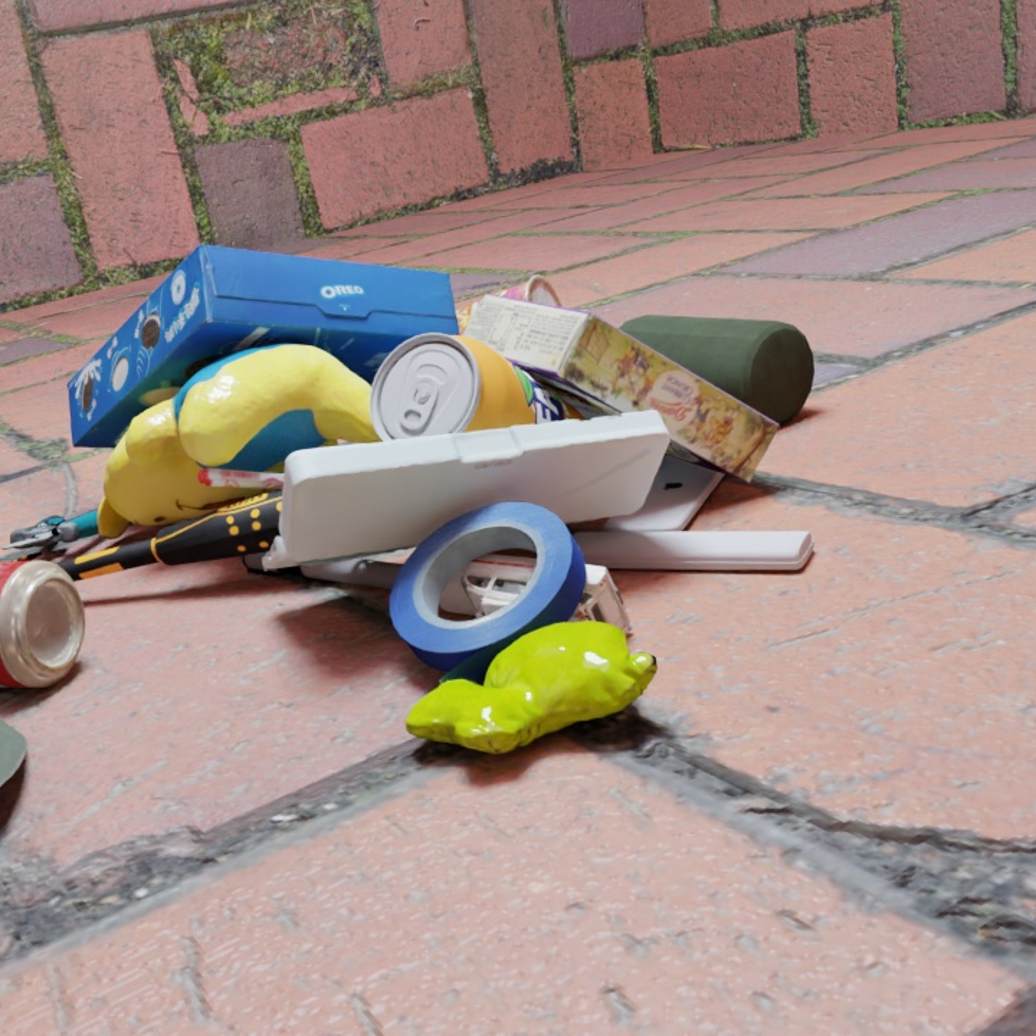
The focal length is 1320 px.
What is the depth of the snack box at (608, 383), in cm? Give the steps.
Edge pixels: (479, 301), (768, 448)
Physical span ≈ 19.5 cm
Span in pixels = √((768 - 479)² + (448 - 301)²) = 324 px
Distance from the camera = focal length · physical span / span in pixels = 1320 · 19.5 / 324 = 79.4 cm
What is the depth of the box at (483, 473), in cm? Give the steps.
Edge pixels: (280, 511), (666, 452)
Physical span ≈ 20.4 cm
Span in pixels = √((666 - 280)² + (511 - 452)²) = 390 px
Distance from the camera = focal length · physical span / span in pixels = 1320 · 20.4 / 390 = 69.0 cm
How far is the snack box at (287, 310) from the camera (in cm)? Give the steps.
Edge pixels: (68, 381), (451, 282)
Physical span ≈ 28.1 cm
Span in pixels = √((451 - 68)² + (381 - 282)²) = 396 px
Distance from the camera = focal length · physical span / span in pixels = 1320 · 28.1 / 396 = 93.7 cm
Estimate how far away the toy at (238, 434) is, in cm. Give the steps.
Edge pixels: (97, 509), (369, 390)
Physical span ≈ 19.6 cm
Span in pixels = √((369 - 97)² + (509 - 390)²) = 297 px
Distance from the camera = focal length · physical span / span in pixels = 1320 · 19.6 / 297 = 87.1 cm
